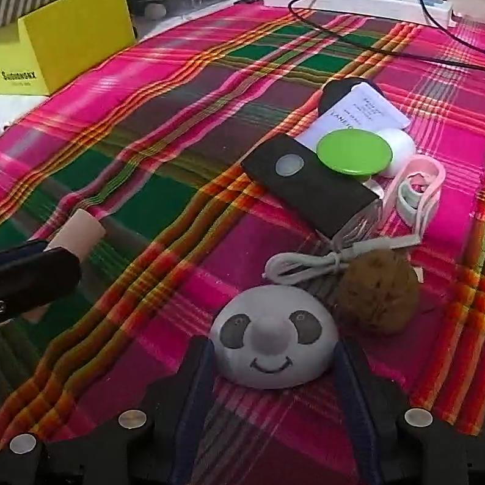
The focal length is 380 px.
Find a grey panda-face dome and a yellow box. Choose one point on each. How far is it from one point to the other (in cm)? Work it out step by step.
Grey panda-face dome: at (274, 344), depth ≈ 11.9 cm
Yellow box: at (54, 39), depth ≈ 29.8 cm
Difference in the image plane ≈ 33.9 cm
Depth difference = 29.8 - 11.9 = 17.9 cm
Total distance = sqrt(difference in the image plane^2 + depth difference^2) = sqrt(33.9^2 + 17.9^2) = 38.3 cm
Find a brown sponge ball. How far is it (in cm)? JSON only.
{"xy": [378, 292], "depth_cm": 12.4}
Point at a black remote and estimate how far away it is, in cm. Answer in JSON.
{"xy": [311, 189], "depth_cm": 15.2}
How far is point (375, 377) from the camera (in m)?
0.095
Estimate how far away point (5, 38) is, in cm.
28.3
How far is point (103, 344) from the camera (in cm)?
13.9
